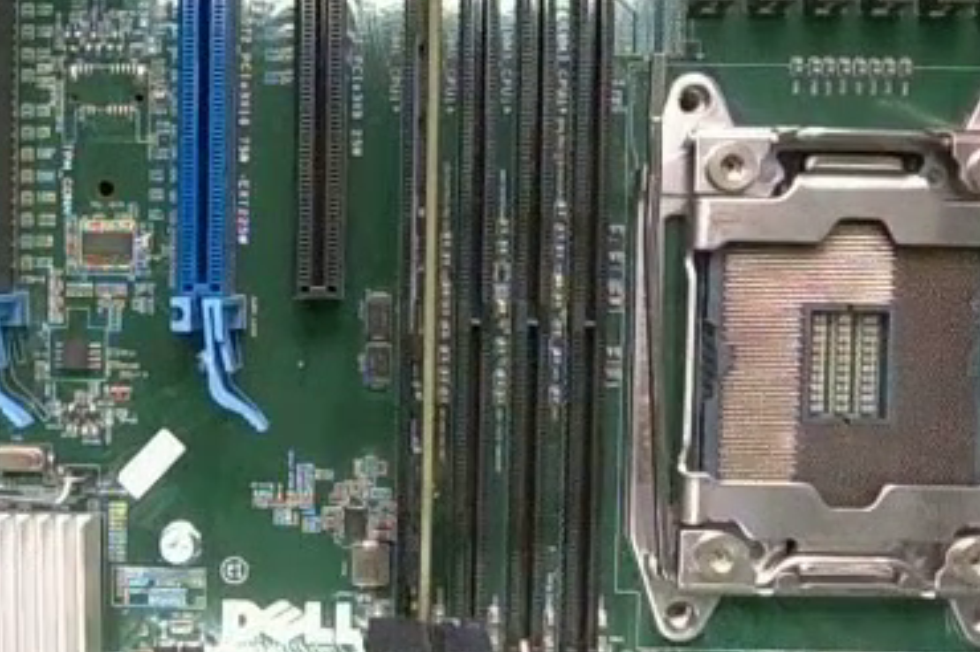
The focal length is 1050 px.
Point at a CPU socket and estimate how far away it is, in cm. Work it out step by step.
Pixel: (848, 292)
Endpoints: (842, 595), (850, 131)
Apparent size = sqrt((850 - 842)^2 + (595 - 131)^2) = 464 px
Real size: about 8.3 cm
Depth = focal length * real size / apparent size = 1050 * 8.3 / 464 = 18.8 cm
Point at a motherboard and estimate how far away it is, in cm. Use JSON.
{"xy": [443, 152], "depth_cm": 18.8}
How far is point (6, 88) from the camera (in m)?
0.19
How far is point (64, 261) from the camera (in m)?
0.19
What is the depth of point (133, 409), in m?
0.19
